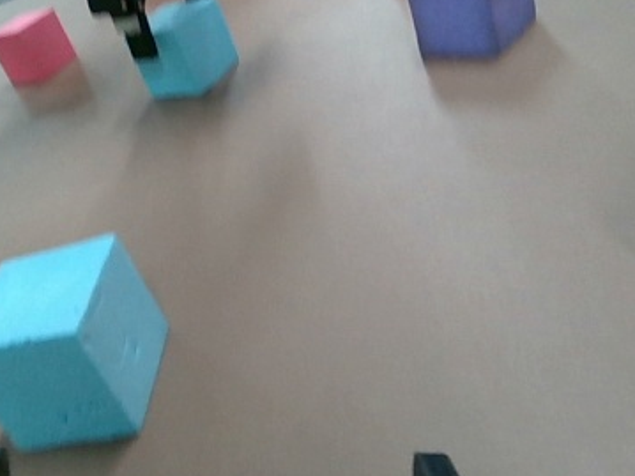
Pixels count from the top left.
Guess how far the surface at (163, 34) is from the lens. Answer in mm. 522
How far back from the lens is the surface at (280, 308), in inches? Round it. 12
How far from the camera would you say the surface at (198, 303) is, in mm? 331
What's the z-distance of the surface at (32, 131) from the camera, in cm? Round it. 61
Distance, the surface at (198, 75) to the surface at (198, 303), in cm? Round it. 27
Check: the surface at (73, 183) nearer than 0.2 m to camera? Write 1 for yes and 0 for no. 0
